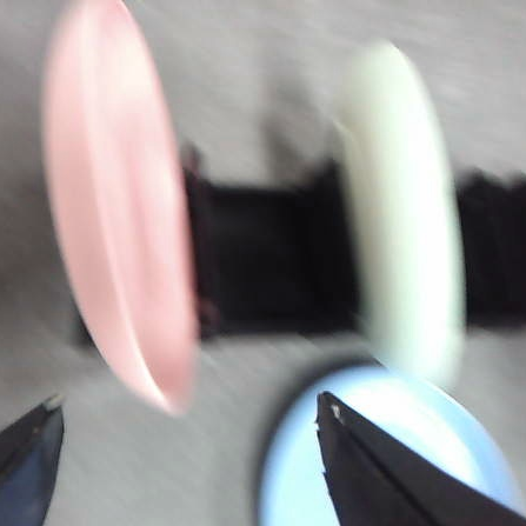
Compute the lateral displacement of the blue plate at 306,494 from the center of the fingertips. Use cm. The sideways correction needed to align the end effector with the blue plate at 306,494 is 7.8 centimetres right.
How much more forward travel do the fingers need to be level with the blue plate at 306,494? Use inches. Along where the gripper points, the separation between its tips and the blue plate at 306,494 is 7.4 inches.
